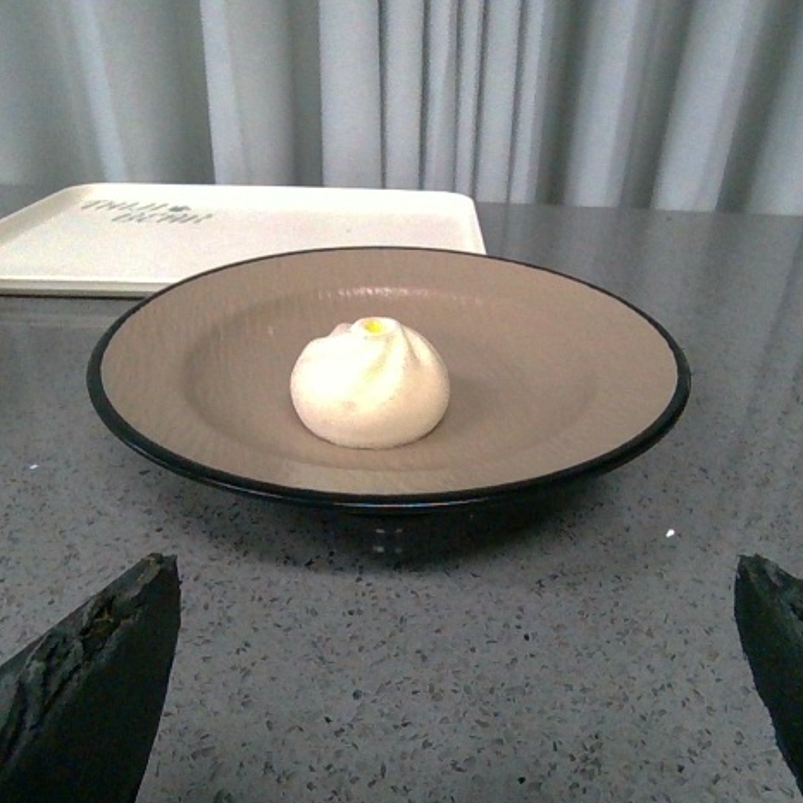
The round plate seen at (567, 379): left or right of the hand?
I'd say right.
How far would my fingertips travel in a straight line to get to the cream-white bun? Use m.
It's 0.136 m.
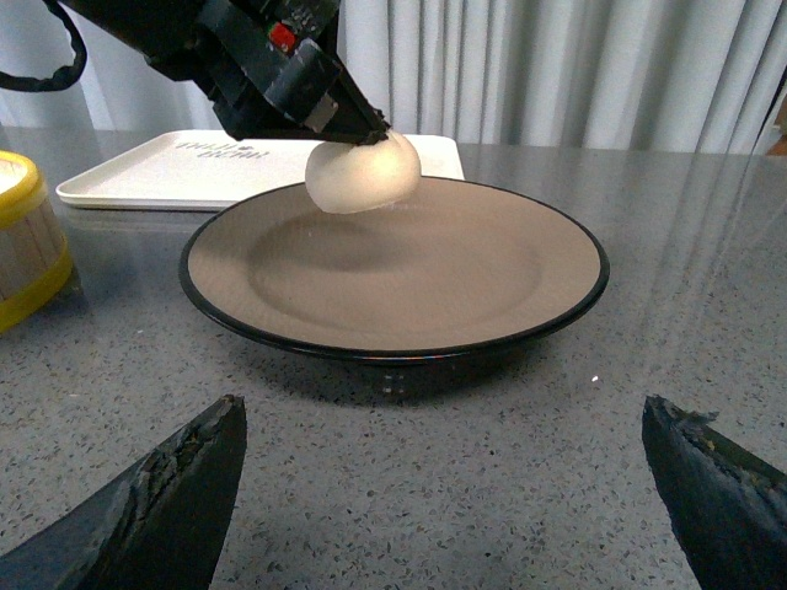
The cream-white bun: left or right of the hand?
I'd say left.
How far would my fingertips travel in a straight line to get to the round plate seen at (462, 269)? Use m.
It's 0.204 m.
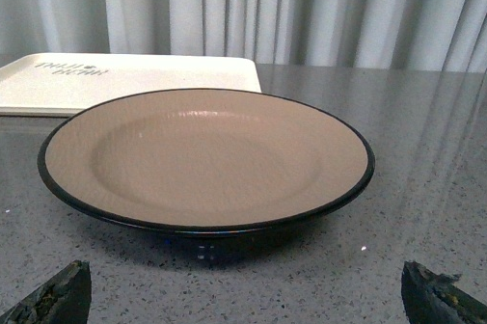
The tan plate seen at (185, 162): left or right of the hand?
I'd say left.
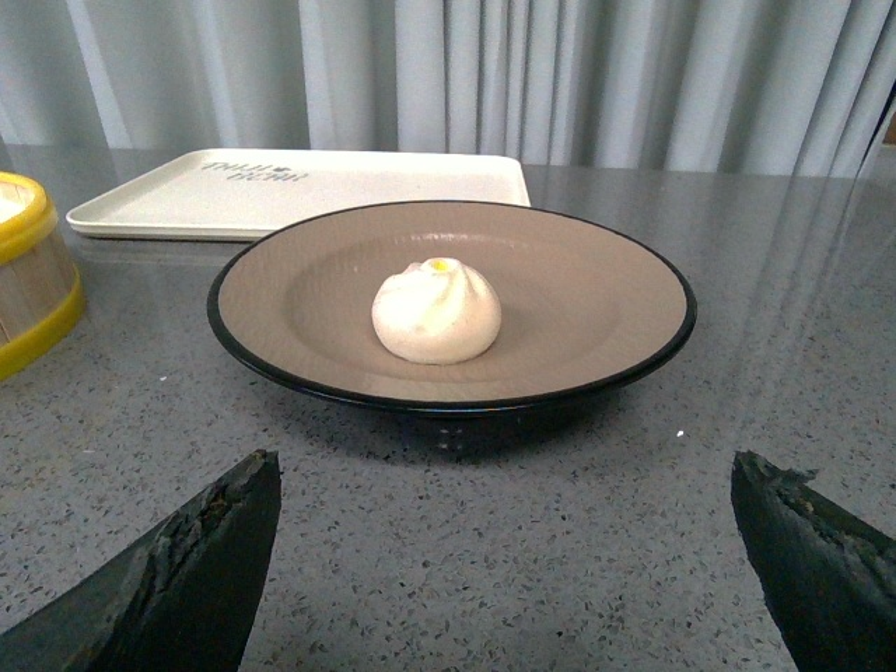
The round plate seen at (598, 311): left or right of the hand?
I'd say right.
